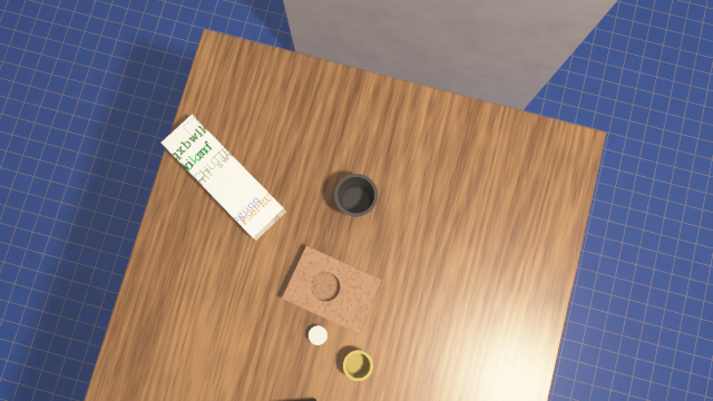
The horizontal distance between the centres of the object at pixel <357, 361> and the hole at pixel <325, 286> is 9.6 cm.
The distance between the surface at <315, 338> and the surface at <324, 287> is 5.8 cm.
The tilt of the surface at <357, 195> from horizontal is 1°.
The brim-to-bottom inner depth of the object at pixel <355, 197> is 4.1 cm.
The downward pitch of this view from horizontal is 81°.
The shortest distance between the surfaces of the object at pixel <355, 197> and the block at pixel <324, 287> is 5.2 cm.
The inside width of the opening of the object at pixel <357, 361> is 2.8 cm.
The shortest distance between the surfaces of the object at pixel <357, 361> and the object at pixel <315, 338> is 2.9 cm.
